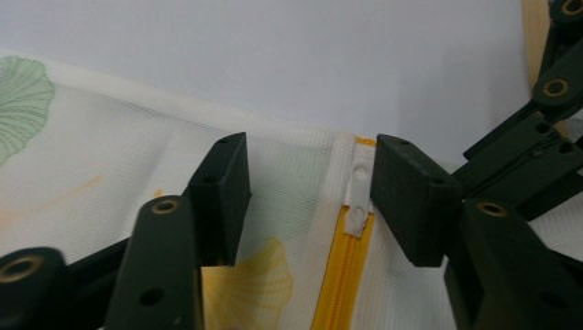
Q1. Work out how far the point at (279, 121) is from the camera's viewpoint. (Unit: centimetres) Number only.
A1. 12.5

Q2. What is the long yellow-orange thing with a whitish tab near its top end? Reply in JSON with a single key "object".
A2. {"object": "zipper"}

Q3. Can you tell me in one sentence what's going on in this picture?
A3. The black jaws of a gripper are positioned around a zipper on a white mesh fabric item with a printed pattern, lying on a pale surface.

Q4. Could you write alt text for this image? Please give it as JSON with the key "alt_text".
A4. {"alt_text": "Close-up of black gripper fingers on either side of a zipper pull on white mesh fabric with printed green and yellow shapes."}

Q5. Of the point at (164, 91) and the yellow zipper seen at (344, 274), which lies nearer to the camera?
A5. yellow zipper seen at (344, 274)

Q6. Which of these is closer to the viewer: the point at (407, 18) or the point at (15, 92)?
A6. point at (15, 92)

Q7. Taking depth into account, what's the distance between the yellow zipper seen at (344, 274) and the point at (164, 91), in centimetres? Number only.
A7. 10.5

